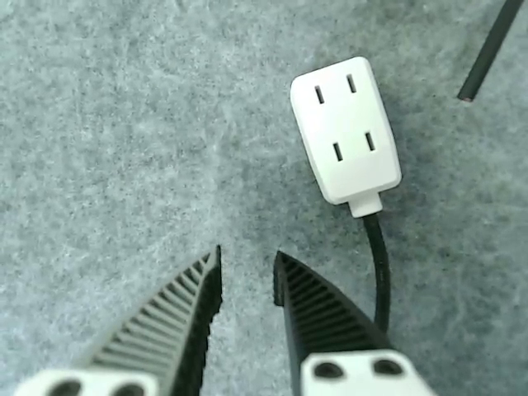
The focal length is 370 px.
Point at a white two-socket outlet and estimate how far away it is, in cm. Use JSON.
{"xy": [336, 99], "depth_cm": 12.3}
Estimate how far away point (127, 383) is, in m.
0.07
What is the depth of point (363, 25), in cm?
13.9
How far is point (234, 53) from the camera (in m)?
0.14
